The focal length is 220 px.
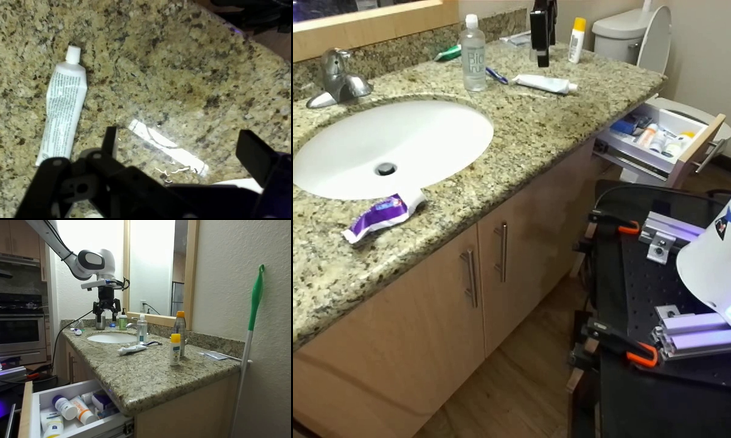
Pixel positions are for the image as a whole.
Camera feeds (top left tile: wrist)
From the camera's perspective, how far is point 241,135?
157 millimetres

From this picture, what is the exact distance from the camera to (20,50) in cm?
29.5

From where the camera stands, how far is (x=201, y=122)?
0.285 m

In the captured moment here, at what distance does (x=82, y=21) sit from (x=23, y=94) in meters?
0.130

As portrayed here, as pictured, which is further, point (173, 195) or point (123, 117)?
point (123, 117)

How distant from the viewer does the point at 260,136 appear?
0.280 metres

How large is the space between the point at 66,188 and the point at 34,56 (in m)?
0.244

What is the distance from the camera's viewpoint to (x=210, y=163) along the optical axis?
0.958 feet

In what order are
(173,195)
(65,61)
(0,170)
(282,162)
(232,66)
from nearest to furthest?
(173,195) → (282,162) → (232,66) → (65,61) → (0,170)

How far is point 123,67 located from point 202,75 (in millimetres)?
100

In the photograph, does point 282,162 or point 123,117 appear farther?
point 123,117

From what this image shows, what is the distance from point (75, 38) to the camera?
285 millimetres

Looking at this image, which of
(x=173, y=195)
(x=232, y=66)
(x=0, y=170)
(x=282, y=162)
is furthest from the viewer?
(x=0, y=170)

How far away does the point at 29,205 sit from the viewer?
8.0 centimetres

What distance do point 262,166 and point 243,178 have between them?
0.178 meters

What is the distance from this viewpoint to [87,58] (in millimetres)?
287

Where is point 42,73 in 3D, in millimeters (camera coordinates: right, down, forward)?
(-139, -49, 296)

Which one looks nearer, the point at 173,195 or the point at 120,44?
the point at 173,195

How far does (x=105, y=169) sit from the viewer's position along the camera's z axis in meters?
0.103

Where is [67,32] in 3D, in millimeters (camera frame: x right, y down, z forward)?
(-100, -99, 284)

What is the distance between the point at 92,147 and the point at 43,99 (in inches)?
3.71

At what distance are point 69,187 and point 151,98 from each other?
0.191m

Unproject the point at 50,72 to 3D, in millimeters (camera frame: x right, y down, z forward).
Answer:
(-127, -49, 295)
